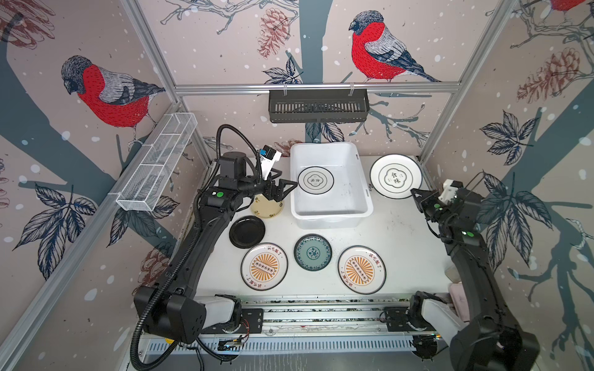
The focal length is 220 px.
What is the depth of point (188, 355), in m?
0.704
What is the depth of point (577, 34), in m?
0.535
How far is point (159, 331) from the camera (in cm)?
41.8
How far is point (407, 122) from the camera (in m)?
1.103
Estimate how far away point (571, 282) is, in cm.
56.3
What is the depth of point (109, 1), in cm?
67.2
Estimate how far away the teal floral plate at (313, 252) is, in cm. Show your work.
Physical size ≈ 15.2 cm
Edges: (294, 252), (332, 252)
Size in pixels = 332 - 294 = 38 px
Distance from the camera = focal length × physical size / size in pixels = 220 × 15.2 / 38 = 88.0 cm
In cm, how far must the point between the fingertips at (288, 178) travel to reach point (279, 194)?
10.0
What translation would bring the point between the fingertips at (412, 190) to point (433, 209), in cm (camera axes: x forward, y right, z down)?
-11.7, 0.9, 5.0
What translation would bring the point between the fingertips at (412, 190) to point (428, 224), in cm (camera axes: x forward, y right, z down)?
-10.7, -0.4, 9.9
